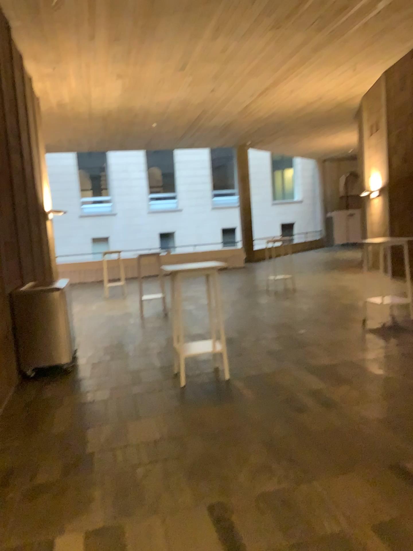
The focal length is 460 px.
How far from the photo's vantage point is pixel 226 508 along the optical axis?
252 cm

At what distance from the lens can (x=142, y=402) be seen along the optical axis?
4223 millimetres

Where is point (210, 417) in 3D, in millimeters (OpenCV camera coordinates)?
(43, 1217, 3781)

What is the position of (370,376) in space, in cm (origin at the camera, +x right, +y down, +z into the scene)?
(158, 103, 441)

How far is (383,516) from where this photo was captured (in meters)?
2.36

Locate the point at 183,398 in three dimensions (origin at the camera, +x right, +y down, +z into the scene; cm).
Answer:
(-21, 119, 426)

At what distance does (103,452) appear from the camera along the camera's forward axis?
3303 millimetres

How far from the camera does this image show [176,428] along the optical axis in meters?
3.62

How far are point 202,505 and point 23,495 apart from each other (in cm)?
114

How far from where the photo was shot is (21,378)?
4996 millimetres

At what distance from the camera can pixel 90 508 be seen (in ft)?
8.61

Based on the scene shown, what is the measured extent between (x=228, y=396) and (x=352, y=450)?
1.41 meters

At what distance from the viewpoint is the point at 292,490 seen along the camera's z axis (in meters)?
2.64

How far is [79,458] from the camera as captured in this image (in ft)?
10.6
